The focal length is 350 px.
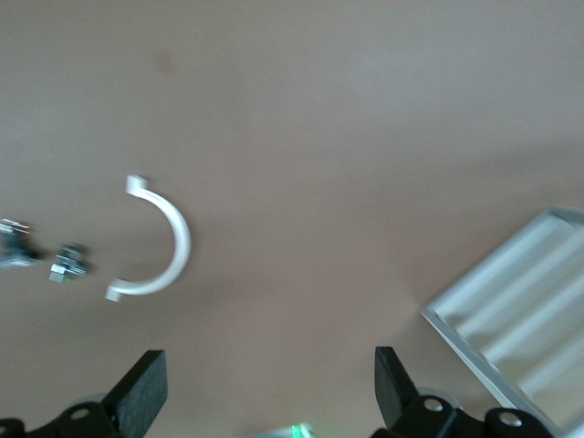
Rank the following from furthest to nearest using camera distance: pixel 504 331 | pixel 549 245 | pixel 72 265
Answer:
pixel 549 245, pixel 72 265, pixel 504 331

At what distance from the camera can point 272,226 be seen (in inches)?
21.72

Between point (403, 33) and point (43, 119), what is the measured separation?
52.3 cm

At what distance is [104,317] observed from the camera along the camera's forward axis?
562mm

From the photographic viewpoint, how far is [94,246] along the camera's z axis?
0.535 metres

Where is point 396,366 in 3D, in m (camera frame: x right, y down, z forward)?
(0.037, 0.053, 0.130)

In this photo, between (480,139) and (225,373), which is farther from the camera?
(225,373)

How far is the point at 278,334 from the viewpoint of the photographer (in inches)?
23.42

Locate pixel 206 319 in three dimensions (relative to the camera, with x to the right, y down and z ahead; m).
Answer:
(-0.144, 0.159, 0.578)

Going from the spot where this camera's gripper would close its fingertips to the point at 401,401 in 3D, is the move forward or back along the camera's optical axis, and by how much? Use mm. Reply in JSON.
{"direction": "back", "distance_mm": 51}

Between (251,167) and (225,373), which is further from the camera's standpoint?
(225,373)

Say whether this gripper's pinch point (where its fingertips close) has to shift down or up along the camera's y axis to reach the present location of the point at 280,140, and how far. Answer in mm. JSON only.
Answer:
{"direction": "up", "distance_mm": 185}

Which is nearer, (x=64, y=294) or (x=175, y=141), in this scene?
(x=175, y=141)

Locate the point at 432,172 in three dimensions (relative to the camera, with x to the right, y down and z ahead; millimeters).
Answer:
(216, -80, 553)

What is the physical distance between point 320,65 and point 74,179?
393mm

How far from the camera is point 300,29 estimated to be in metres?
0.491

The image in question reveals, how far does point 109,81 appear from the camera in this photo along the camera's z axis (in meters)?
0.486

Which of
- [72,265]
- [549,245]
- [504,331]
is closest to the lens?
[504,331]

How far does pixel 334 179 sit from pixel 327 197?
3.0cm

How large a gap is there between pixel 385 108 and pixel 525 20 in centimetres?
23.7

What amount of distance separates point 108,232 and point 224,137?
0.227 metres

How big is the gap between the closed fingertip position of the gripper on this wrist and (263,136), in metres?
0.404

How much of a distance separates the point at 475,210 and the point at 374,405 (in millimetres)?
392

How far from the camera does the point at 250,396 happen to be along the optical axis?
2.025 ft

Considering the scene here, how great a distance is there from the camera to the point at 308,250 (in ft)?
1.855

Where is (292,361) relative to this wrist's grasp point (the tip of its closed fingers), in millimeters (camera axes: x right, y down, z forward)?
(6, 177, 445)

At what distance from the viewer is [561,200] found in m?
0.581
